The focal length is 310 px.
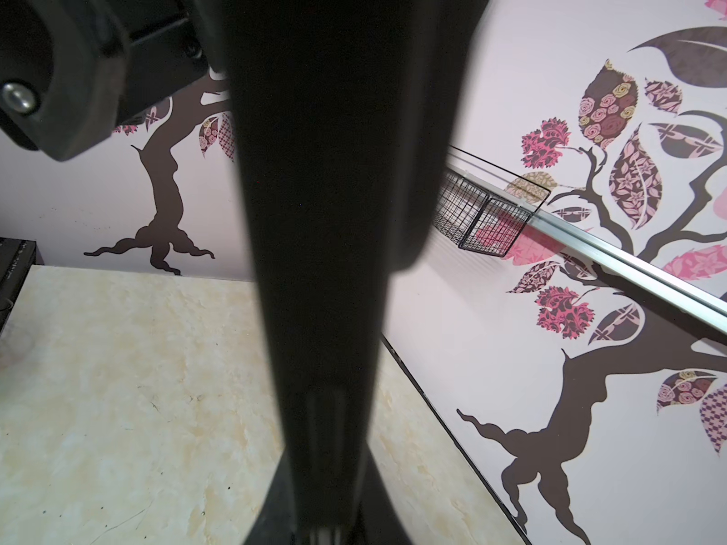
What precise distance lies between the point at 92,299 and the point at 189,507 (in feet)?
1.179

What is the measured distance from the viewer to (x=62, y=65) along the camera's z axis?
0.055 m

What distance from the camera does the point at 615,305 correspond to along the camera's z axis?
0.530 m

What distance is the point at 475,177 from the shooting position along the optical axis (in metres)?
0.693

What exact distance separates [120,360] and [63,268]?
0.746ft

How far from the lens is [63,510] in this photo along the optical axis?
0.278 m

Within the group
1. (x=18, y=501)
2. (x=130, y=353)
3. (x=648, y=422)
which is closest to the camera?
(x=18, y=501)

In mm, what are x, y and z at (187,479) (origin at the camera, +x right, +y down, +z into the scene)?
(-214, 234, 355)

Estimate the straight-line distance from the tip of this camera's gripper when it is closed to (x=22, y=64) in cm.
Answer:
13.3

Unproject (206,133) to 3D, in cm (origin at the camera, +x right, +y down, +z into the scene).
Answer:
(-31.5, -25.9, 56.3)

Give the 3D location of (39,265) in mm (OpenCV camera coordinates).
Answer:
(-564, -10, 462)

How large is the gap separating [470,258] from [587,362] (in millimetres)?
262

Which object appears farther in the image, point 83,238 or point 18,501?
point 83,238

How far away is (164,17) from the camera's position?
0.101 meters

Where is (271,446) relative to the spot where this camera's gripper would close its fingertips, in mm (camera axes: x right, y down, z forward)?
(-122, 190, 344)

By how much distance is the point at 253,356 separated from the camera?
0.551 meters

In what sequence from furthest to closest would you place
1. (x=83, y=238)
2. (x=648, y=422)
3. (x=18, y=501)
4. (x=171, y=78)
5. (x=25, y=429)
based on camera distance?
(x=83, y=238)
(x=648, y=422)
(x=25, y=429)
(x=18, y=501)
(x=171, y=78)

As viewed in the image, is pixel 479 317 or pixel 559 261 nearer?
pixel 559 261

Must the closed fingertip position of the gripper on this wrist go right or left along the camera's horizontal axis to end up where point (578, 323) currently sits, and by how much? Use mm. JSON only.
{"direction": "right", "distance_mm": 365}

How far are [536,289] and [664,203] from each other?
0.664ft

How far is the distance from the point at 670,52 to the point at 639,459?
1.822 feet

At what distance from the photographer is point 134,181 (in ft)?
1.769

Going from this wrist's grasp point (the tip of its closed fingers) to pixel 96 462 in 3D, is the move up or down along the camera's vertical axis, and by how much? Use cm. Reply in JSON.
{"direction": "down", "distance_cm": 15.6}

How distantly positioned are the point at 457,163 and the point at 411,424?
21.33 inches

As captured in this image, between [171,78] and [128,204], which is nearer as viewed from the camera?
[171,78]

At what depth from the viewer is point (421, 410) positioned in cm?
67.0

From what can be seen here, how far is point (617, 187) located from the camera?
532 millimetres
